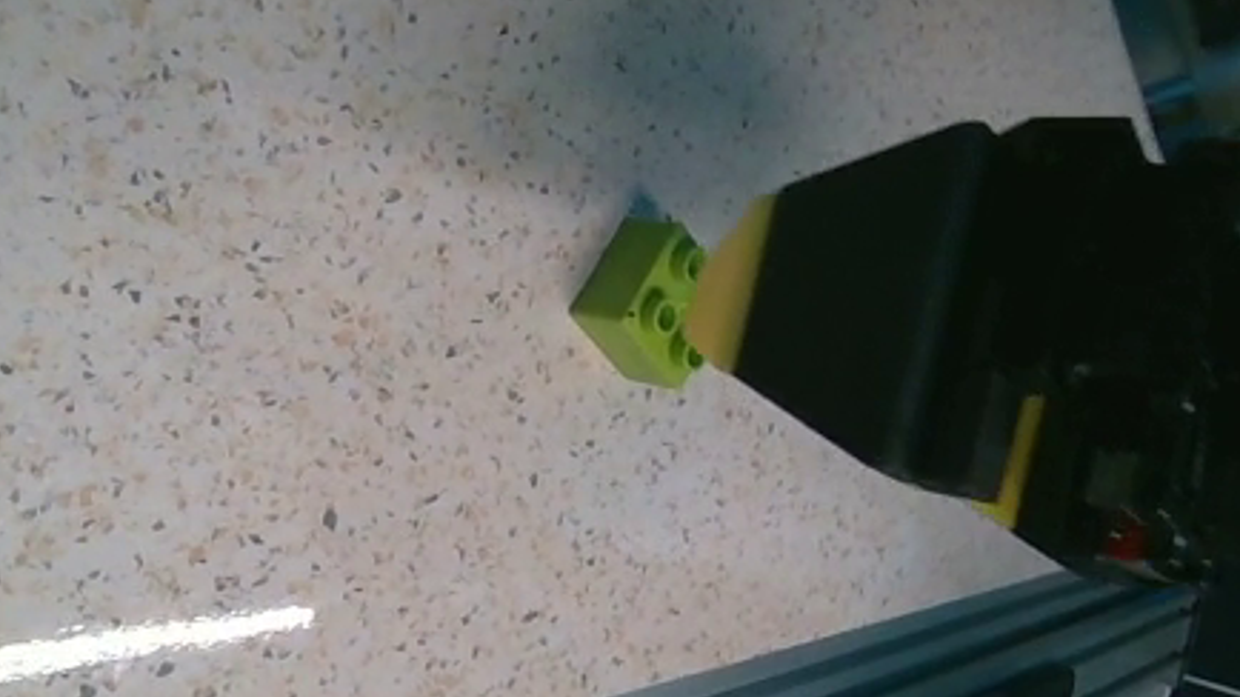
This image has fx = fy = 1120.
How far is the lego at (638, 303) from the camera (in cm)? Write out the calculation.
Physical size ~ 4.2 cm
Endpoints: (638, 218), (638, 381)
Apparent size = 381 - 218 = 163 px
Distance = focal length * physical size / apparent size = 1120 * 4.2 / 163 = 28.9 cm
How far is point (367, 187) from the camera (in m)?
0.239
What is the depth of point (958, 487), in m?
0.181
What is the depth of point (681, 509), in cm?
33.4
